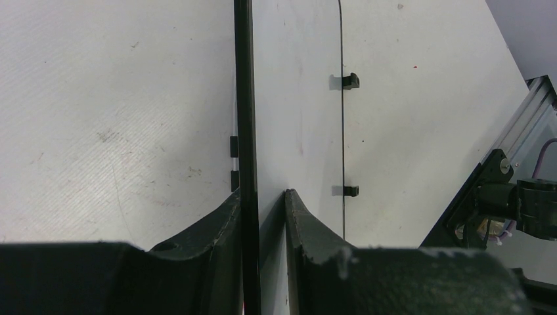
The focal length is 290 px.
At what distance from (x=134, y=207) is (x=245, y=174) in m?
0.25

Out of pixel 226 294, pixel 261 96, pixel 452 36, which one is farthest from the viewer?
pixel 452 36

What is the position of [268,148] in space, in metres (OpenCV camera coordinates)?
(-0.004, -0.006, 0.129)

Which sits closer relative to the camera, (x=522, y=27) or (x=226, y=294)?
(x=226, y=294)

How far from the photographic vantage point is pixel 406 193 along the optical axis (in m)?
0.46

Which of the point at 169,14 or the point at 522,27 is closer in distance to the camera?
the point at 169,14

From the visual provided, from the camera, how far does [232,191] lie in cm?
35.0

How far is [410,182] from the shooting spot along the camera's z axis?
0.46m

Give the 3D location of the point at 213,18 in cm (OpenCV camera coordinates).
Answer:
(-7.5, -16.9, 33.4)

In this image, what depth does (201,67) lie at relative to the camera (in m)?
0.33

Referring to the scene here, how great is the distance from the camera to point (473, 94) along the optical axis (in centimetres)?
51.2

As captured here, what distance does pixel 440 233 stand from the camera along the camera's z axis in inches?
19.50

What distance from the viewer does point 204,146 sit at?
1.103ft

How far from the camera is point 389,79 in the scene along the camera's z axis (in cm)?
43.8

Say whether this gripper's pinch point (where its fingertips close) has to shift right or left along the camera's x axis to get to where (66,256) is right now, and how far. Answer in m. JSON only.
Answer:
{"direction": "left", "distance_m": 0.020}

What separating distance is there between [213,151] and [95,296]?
313mm

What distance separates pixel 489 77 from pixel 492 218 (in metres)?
0.26

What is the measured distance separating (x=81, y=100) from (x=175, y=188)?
13.2 centimetres

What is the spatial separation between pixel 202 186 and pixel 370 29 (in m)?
0.33

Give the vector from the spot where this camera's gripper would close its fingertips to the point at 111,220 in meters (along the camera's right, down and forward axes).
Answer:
(-0.172, 0.047, 0.154)

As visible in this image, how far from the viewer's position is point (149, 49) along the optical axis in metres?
0.31

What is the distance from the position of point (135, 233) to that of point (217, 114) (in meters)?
0.16

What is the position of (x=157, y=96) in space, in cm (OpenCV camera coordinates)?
(-13.2, -7.2, 31.5)

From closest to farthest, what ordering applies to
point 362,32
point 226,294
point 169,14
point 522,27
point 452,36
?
point 226,294 → point 169,14 → point 362,32 → point 452,36 → point 522,27

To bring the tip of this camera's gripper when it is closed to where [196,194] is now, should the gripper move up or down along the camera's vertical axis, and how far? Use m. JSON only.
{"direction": "down", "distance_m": 0.023}

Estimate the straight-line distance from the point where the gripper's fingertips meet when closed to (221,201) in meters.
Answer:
0.21

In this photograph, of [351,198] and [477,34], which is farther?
[477,34]
